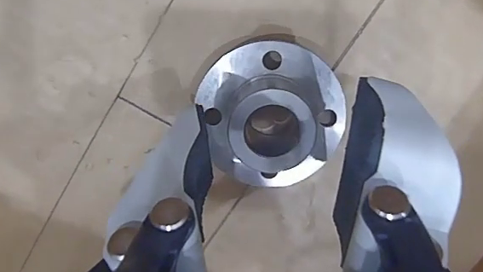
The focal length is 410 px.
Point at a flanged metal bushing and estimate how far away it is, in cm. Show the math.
Position in the image: (270, 101)
Edge pixels: (253, 40), (294, 182)
Apparent span = √((294 - 253)² + (182 - 40)²) = 148 px
True span ≈ 5.3 cm
Distance = focal length × true span / apparent span = 410 × 5.3 / 148 = 14.7 cm
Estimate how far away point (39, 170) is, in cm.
15.2
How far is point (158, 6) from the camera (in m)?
0.138
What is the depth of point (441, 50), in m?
0.153
